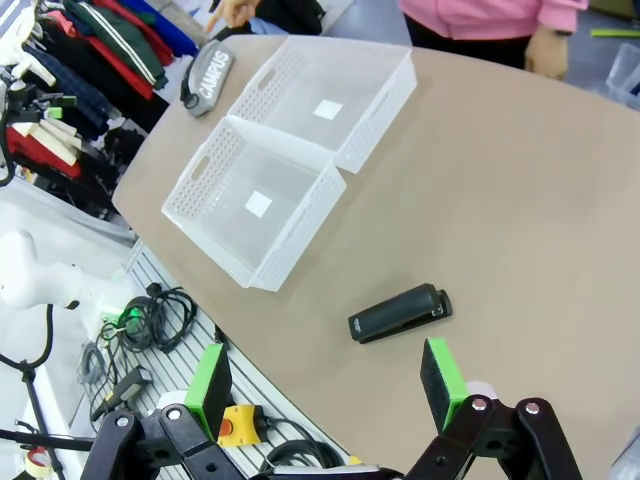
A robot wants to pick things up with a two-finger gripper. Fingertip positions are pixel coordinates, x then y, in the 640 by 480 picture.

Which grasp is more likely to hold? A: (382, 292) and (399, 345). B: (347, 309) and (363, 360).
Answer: A

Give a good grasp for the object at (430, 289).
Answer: [[394, 284], [410, 345]]

